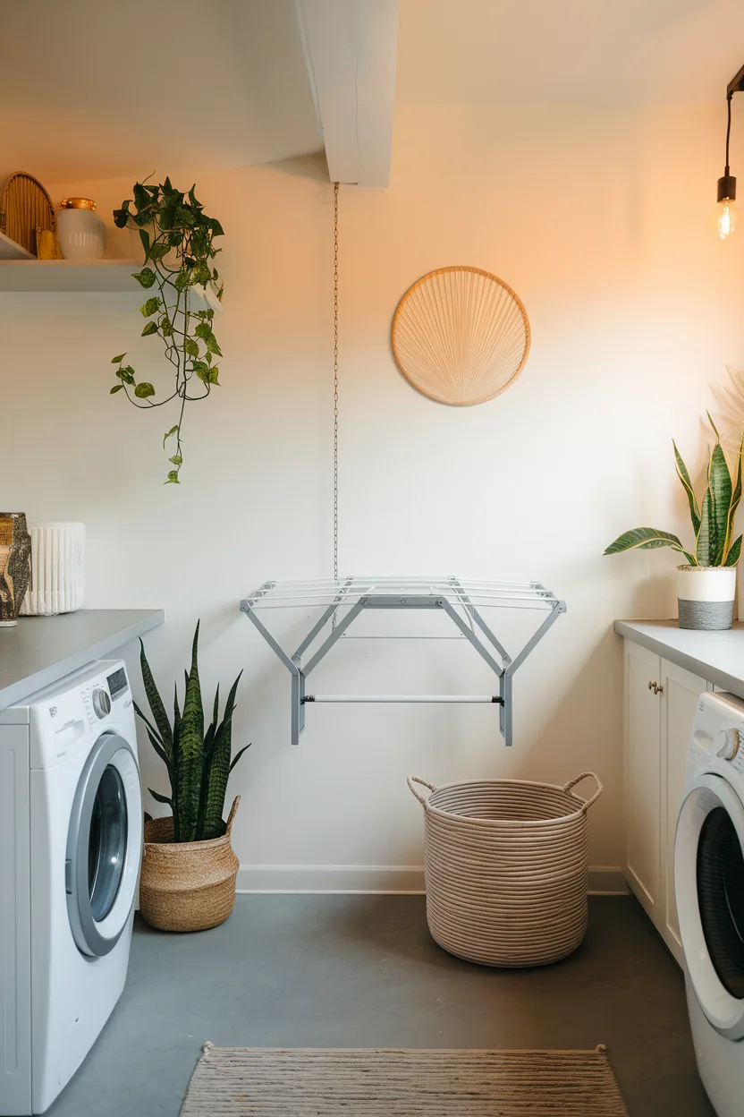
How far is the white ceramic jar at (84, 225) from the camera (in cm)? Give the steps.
Opposite edges: (80, 197), (80, 261)
Physical size ≈ 17.6 cm
Size in pixels = 261 - 197 = 64 px
Focal length ≈ 890 px
Depth = focal length · physical size / size in pixels = 890 · 17.6 / 64 = 244.8 cm
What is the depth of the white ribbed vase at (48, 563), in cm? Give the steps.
Opposite edges: (52, 523), (52, 615)
Physical size ≈ 26.3 cm
Size in pixels = 615 - 523 = 92 px
Depth = focal length · physical size / size in pixels = 890 · 26.3 / 92 = 254.4 cm
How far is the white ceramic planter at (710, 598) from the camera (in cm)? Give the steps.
Opposite edges: (706, 567), (706, 630)
Physical size ≈ 17.6 cm
Size in pixels = 630 - 567 = 63 px
Depth = focal length · physical size / size in pixels = 890 · 17.6 / 63 = 248.6 cm
